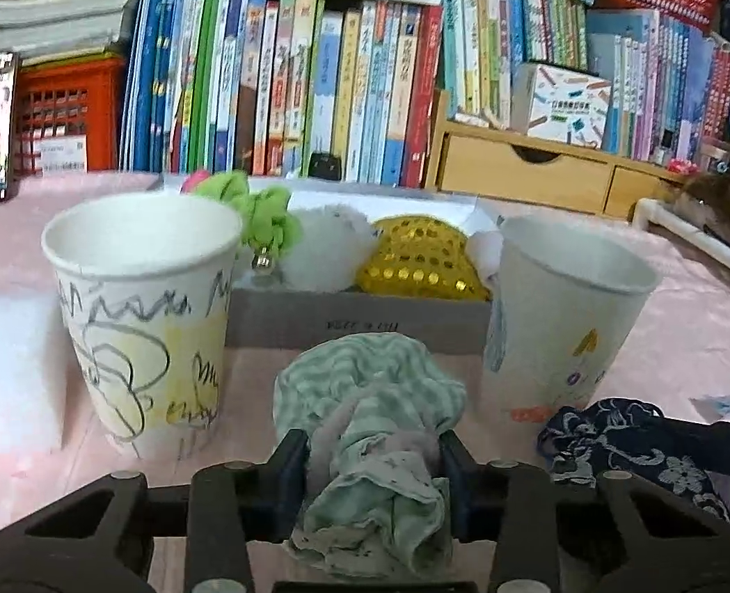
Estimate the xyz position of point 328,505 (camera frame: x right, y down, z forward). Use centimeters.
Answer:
(-0.9, 4.8, 11.4)

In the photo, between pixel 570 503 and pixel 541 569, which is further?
pixel 570 503

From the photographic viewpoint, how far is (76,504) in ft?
0.25

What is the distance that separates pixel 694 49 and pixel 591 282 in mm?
679

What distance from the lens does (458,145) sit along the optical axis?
580 mm

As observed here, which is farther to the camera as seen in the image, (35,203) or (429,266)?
(35,203)

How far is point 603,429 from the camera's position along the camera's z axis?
0.18 m

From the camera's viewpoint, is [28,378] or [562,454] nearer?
[28,378]

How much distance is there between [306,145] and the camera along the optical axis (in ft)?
1.98

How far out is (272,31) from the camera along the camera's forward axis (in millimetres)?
525

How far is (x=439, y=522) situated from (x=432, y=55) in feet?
1.79

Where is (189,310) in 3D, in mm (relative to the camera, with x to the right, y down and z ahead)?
(-56, 4, 159)

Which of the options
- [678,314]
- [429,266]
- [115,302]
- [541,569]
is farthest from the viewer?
[678,314]

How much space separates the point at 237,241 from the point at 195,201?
4.0 centimetres

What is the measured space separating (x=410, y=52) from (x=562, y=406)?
0.49m

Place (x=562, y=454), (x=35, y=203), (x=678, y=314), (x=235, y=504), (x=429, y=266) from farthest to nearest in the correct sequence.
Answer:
(x=35, y=203), (x=678, y=314), (x=429, y=266), (x=562, y=454), (x=235, y=504)

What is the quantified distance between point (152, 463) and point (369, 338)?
101mm

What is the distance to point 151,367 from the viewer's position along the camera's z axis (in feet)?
0.53

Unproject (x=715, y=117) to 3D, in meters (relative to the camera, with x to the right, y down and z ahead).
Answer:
(0.538, -0.283, 0.635)

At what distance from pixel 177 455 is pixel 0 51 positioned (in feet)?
1.60

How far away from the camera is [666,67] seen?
59.8 centimetres

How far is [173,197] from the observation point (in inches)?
7.75

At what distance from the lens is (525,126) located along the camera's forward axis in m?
0.60
